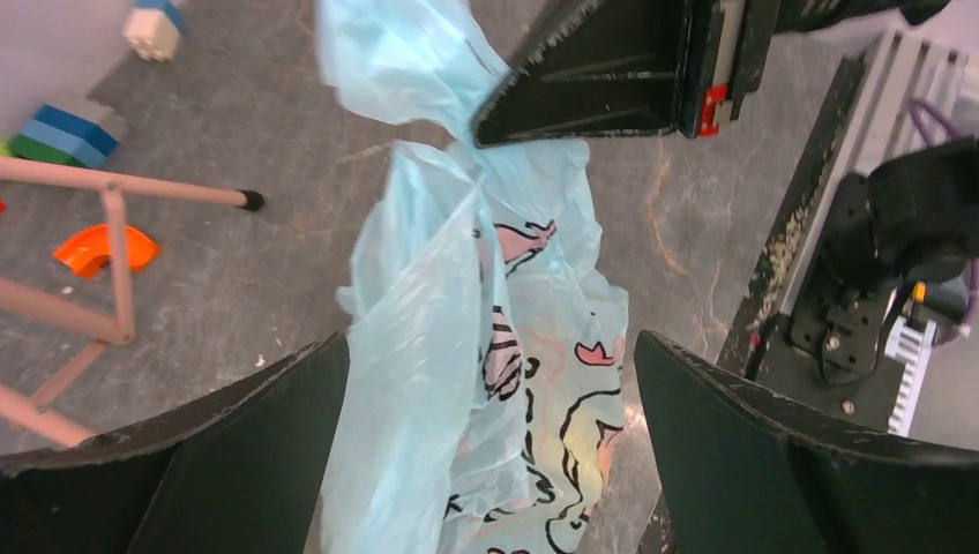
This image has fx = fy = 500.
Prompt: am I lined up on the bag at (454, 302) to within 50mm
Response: yep

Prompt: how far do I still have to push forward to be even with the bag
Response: Around 33mm forward.

